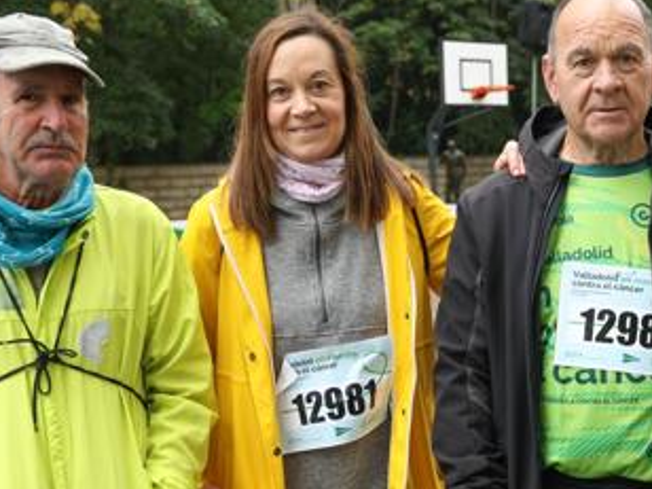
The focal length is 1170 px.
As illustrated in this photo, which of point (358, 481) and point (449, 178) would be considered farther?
point (449, 178)

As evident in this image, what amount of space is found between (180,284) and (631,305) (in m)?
0.93

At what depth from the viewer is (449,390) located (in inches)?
93.0

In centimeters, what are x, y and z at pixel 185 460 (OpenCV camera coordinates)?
(-28, 43, 237)

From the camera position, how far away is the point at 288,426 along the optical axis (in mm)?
2603

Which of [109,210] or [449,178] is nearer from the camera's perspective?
[109,210]

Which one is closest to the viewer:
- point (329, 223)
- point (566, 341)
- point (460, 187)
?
point (566, 341)

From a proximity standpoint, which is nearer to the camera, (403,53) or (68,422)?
(68,422)

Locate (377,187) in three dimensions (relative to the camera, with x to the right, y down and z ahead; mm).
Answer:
(120, -131, 2704)

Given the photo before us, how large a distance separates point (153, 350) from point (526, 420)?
0.77m

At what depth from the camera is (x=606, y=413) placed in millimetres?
2238

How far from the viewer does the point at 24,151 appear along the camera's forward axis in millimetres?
2349

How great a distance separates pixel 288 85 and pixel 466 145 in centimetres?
2450

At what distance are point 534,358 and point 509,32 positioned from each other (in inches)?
979

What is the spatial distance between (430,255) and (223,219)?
1.67 feet

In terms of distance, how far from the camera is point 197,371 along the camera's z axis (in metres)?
2.47

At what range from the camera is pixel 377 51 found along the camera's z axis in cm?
2499

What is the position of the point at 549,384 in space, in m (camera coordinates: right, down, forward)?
(0.44, 0.28, 2.29)

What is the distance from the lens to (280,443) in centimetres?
258

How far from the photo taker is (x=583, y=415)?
225cm

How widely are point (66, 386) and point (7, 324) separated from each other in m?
0.16

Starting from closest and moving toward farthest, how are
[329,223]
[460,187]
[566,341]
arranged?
[566,341]
[329,223]
[460,187]

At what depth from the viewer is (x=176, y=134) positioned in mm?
23803
